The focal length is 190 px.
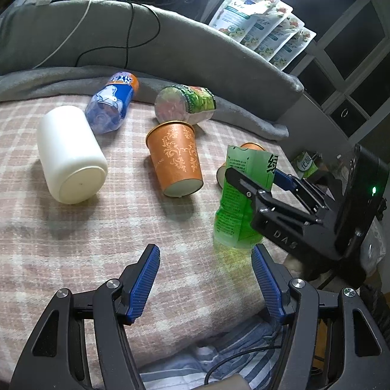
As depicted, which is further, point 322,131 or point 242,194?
point 322,131

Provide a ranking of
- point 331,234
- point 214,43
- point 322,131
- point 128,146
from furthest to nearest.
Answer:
point 322,131
point 214,43
point 128,146
point 331,234

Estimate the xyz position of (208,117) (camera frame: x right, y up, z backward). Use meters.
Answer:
(0.025, 0.154, -0.342)

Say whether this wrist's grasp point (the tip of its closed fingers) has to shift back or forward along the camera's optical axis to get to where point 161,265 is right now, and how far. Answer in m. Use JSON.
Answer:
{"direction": "forward", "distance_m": 0.057}

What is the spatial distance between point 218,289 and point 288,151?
70.3 centimetres

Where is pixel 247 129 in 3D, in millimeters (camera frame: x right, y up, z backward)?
(139, 179, -465)

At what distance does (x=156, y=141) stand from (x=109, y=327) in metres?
0.212

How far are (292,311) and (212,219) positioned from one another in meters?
0.196

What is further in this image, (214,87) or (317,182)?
(317,182)

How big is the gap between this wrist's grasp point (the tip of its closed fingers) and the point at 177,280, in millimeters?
82

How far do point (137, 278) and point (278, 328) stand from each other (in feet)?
1.040

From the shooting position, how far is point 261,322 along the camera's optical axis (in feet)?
0.792

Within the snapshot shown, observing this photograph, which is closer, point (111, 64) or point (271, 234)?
point (271, 234)

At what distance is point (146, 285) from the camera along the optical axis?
9.0 cm

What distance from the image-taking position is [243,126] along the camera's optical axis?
1.491ft

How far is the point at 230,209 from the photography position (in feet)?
0.640

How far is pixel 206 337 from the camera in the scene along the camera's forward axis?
0.166 metres

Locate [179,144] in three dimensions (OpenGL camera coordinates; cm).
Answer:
(-1.9, 6.0, -21.8)

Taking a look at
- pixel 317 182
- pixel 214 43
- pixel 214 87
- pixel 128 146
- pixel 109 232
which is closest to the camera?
pixel 109 232

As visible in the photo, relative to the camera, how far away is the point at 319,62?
966 mm

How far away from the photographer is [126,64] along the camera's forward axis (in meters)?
0.288

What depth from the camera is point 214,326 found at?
17.1 cm

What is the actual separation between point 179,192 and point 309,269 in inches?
6.81

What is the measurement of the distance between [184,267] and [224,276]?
0.175 ft

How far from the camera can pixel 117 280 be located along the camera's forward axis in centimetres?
7.7

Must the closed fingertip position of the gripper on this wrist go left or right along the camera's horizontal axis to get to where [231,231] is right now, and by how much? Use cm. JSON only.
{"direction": "right", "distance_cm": 3.3}

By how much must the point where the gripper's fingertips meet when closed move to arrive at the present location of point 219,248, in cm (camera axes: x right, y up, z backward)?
(2.3, -3.1, -10.1)
